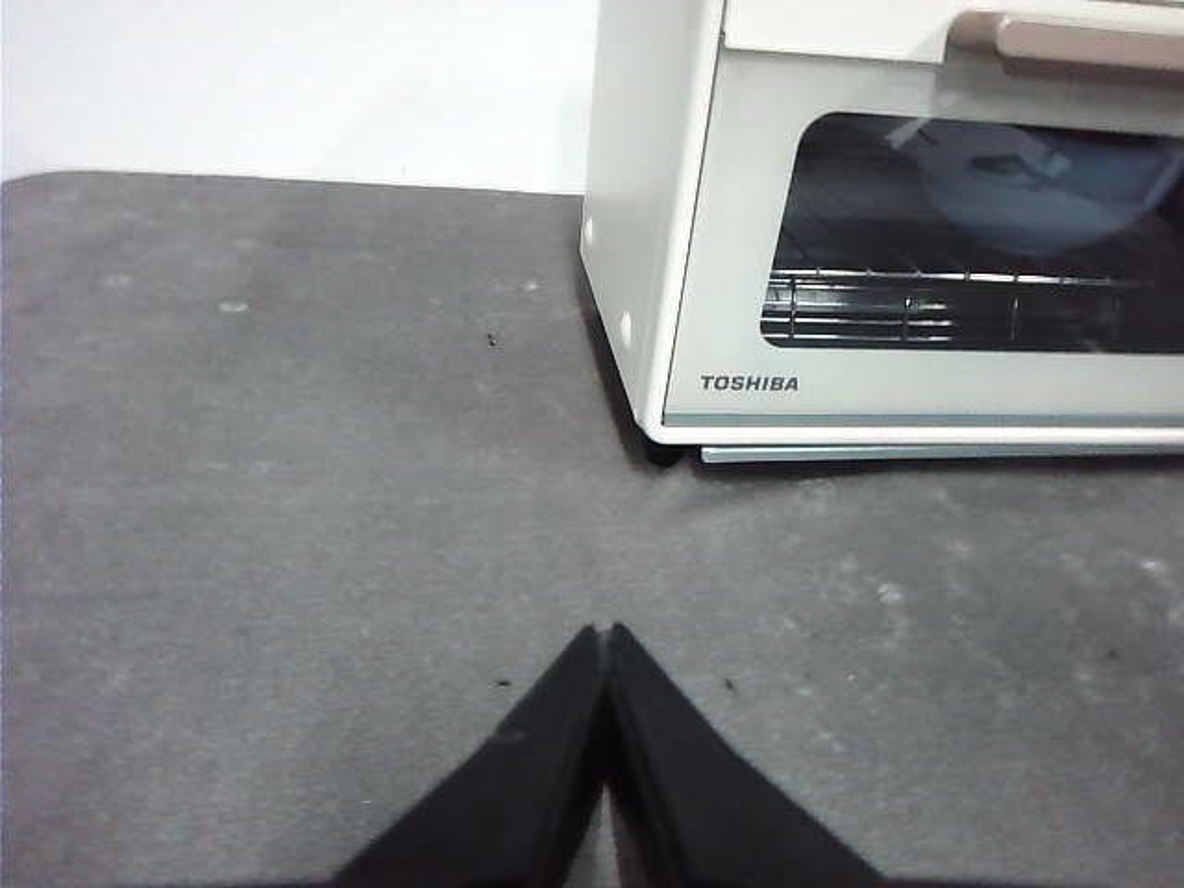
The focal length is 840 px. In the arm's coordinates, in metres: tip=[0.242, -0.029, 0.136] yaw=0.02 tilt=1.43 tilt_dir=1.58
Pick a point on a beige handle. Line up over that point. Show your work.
Beige handle: pixel (1025, 41)
Going straight down, the gripper lands: below the picture
Gap right in the picture ≈ 0.118 m
Gap up in the picture ≈ 0.181 m
Picture right, in the arm's axes = (cos(yaw), sin(yaw)) = (cos(0.02), sin(0.02)) = (1.000, 0.020)
Picture up, in the arm's axes = (-sin(yaw), cos(yaw)) = (-0.020, 1.000)
Move = gap right · picture right + gap up · picture up = 0.118 · (1.000, 0.020) + 0.181 · (-0.020, 1.000) = (0.114, 0.183) m
Target = tip + move = (0.242, -0.029) + (0.114, 0.183) = (0.356, 0.154) m
Length of the move = √(0.114² + 0.183²) = 0.216 m
Lined up before the move (within 0.02 m)? 0.216 ≥ 0.02, so no
